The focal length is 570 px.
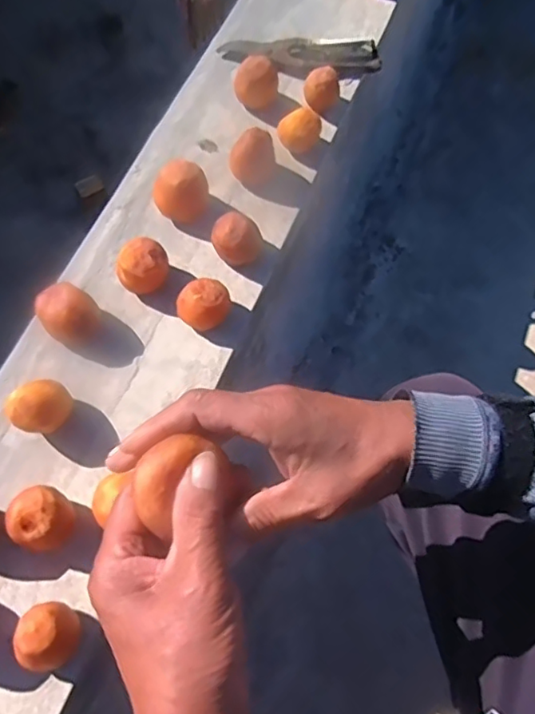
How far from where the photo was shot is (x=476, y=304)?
0.960 metres

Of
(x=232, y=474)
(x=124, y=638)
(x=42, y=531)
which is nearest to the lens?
(x=124, y=638)

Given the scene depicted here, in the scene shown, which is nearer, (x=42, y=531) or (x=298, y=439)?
(x=298, y=439)

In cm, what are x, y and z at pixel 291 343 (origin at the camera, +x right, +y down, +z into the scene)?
(3.6, -2.0, 87.1)

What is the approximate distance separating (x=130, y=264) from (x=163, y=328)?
0.228 feet

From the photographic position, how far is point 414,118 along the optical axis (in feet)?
3.517

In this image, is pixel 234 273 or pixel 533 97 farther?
pixel 533 97

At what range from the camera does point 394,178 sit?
1.029 meters

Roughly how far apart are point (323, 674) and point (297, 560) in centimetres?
14.9

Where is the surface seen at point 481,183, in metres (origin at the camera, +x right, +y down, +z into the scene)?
(0.394, -0.320, 1.046)

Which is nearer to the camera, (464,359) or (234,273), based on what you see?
(234,273)

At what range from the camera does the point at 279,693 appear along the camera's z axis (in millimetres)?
711

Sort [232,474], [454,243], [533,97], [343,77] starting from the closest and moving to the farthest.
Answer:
[232,474] < [343,77] < [454,243] < [533,97]

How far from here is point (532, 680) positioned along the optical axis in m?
0.427

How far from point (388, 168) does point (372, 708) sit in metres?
0.864

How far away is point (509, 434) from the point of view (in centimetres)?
33.6

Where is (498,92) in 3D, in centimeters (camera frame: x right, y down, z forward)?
(45.7, -52.3, 112.1)

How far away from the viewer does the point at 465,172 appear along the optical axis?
105.1cm

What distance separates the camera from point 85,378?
544 millimetres

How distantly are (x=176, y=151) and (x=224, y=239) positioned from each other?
0.151 metres

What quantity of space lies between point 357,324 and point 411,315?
0.097 metres

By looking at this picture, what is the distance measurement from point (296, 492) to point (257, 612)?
0.483 m

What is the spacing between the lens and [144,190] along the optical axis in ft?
2.039
